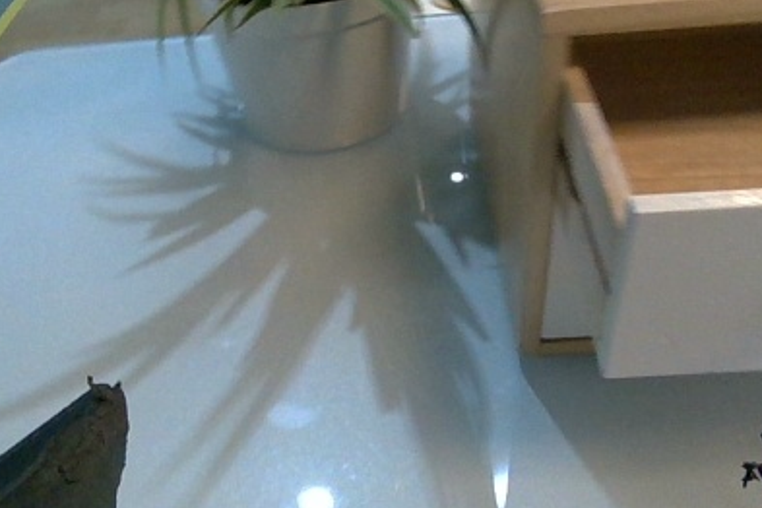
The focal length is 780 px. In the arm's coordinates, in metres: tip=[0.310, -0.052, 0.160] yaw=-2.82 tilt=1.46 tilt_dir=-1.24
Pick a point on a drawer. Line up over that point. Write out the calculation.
Drawer: pixel (749, 161)
Spot straight below the gripper: below the picture
Error right in the picture ≈ 0.154 m
Error up in the picture ≈ 0.233 m
Picture right, in the arm's axes = (cos(yaw), sin(yaw)) = (cos(-2.82), sin(-2.82)) = (-0.949, -0.316)
Picture up, in the arm's axes = (-sin(yaw), cos(yaw)) = (0.316, -0.949)
Move = error right * picture right + error up * picture up = 0.154 * (-0.949, -0.316) + 0.233 * (0.316, -0.949) = (-0.073, -0.270) m
New position = tip + move = (0.310, -0.052) + (-0.073, -0.270) = (0.237, -0.322) m
Distance to move = sqrt((-0.073)^2 + (-0.270)^2) = 0.280 m
Lined up before moving (within 0.02 m)? 0.280 >= 0.02, so no
